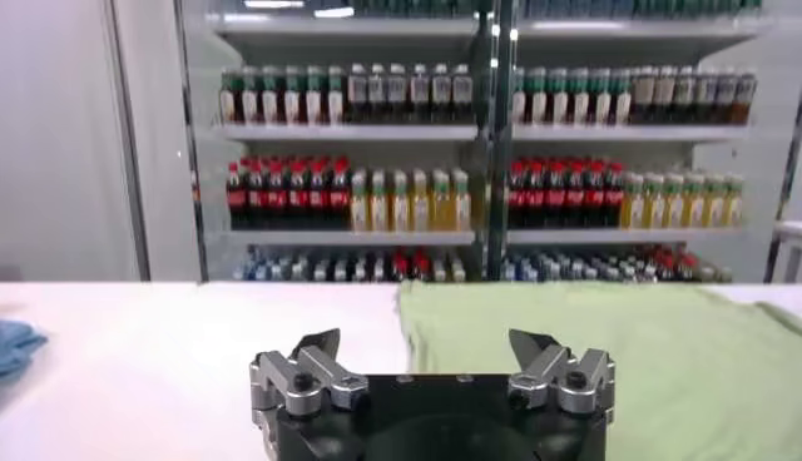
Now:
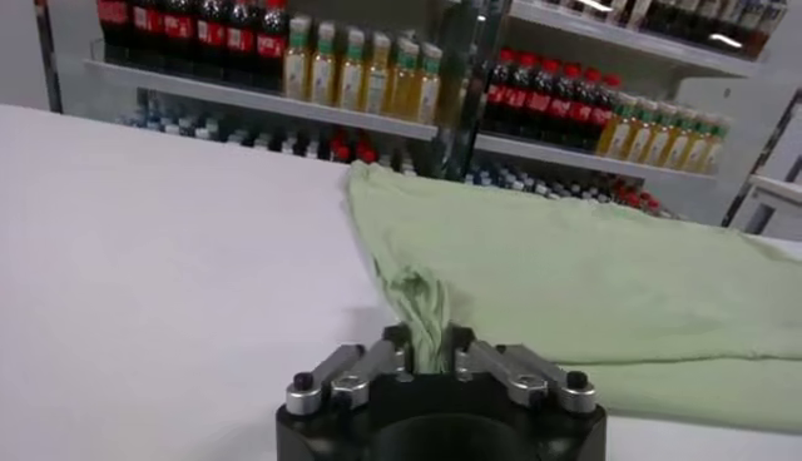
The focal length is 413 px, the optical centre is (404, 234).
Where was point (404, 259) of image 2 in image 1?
[431, 334]
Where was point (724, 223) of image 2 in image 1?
[769, 269]
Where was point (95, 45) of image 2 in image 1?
[226, 222]
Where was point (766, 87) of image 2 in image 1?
[763, 144]
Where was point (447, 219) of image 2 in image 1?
[461, 308]
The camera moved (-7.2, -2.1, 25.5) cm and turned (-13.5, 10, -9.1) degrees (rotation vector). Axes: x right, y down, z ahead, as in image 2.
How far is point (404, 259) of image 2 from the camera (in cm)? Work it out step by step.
In image 1: (431, 334)
Lens distortion: small
With the camera's turn undone = (431, 334) rotated by (13.5, -10, 9.1) degrees = (351, 233)
Shift in x = 351 - 404 = -53 px
Pixels from centre = 351 - 404 = -53 px
Depth = (focal length * move right - pixels from centre * move ahead) / shift = (413 * (-7.2) - (-53) * 25.5) / (-53) = (-2973.6 - (-1351.5)) / (-53) = -1622.1 / (-53) = 30.6 cm
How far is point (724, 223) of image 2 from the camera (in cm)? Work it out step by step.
In image 1: (769, 269)
Lens distortion: small
With the camera's turn undone = (769, 269) rotated by (13.5, -10, 9.1) degrees = (654, 218)
Shift in x = 654 - 724 = -70 px
Pixels from centre = 654 - 404 = 250 px
Depth = (focal length * move right - pixels from centre * move ahead) / shift = (413 * (-7.2) - 250 * 25.5) / (-70) = (-2973.6 - 6375) / (-70) = -9348.6 / (-70) = 133.6 cm
